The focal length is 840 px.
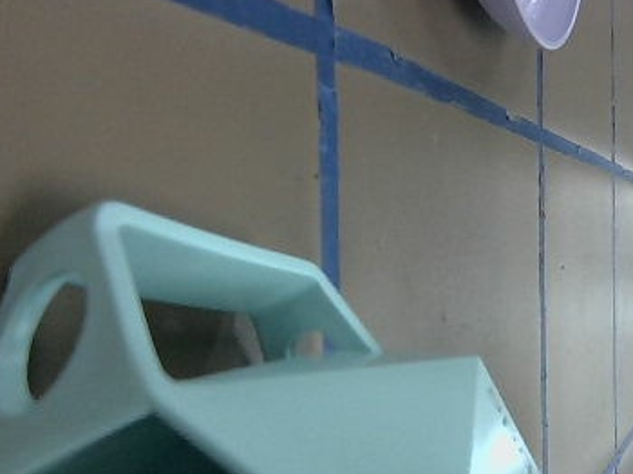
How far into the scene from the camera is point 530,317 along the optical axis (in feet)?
1.38

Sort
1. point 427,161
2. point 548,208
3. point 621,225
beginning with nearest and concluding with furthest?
point 427,161, point 548,208, point 621,225

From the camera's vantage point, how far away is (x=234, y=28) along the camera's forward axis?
0.20 m

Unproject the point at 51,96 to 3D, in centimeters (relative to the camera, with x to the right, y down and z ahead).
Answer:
(-4.4, -2.3, 14.8)

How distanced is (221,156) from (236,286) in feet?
0.11

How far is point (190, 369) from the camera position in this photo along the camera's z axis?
177 mm

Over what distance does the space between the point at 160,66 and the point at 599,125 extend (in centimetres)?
49.5

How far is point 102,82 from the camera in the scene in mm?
158

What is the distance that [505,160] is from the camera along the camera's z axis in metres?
0.39

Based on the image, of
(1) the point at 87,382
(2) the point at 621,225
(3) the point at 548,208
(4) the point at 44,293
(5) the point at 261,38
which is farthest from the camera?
(2) the point at 621,225

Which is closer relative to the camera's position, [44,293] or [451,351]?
[44,293]

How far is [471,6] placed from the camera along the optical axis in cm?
34.4

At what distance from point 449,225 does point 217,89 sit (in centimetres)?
14.8

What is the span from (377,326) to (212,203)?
9.0 cm

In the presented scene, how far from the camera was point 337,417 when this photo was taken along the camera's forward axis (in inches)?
4.78

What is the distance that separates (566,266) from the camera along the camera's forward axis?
50.2 cm

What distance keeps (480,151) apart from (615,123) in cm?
36.6

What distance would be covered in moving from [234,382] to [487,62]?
28.1cm

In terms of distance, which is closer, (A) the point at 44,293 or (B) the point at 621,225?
(A) the point at 44,293

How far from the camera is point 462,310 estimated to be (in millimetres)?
329

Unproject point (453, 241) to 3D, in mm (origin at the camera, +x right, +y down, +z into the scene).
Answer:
(52, 2, 320)

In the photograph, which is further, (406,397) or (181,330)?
(181,330)

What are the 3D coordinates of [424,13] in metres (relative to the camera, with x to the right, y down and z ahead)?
(0.038, -0.078, 0.297)
